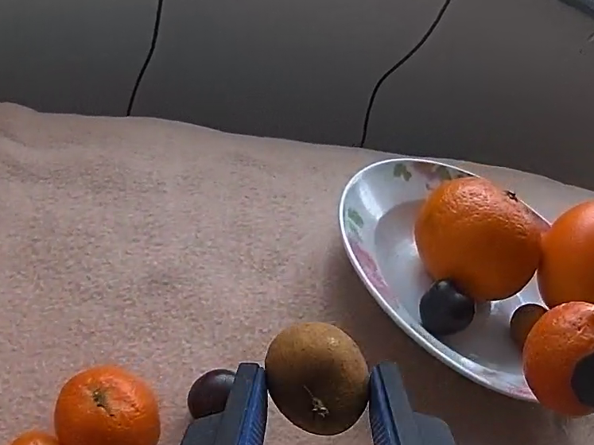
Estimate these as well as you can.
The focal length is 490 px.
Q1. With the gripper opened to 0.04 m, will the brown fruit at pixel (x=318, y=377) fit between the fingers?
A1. yes

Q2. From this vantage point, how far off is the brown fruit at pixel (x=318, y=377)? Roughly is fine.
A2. 11 cm

